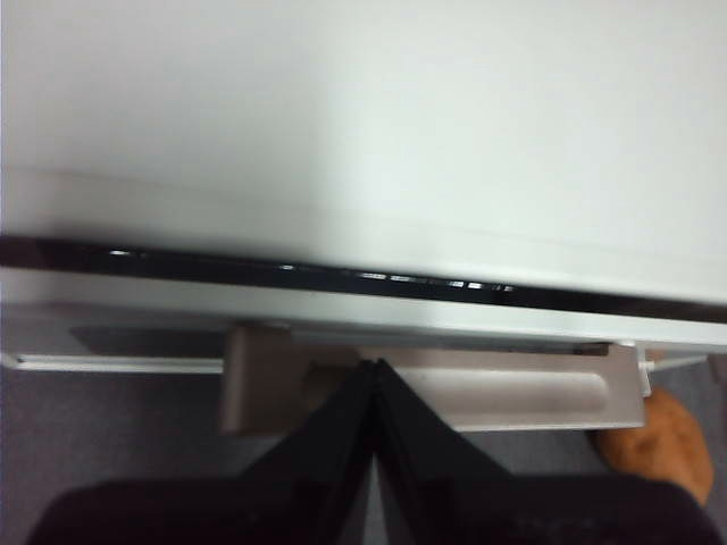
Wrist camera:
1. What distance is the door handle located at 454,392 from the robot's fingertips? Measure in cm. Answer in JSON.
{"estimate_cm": 3.3}
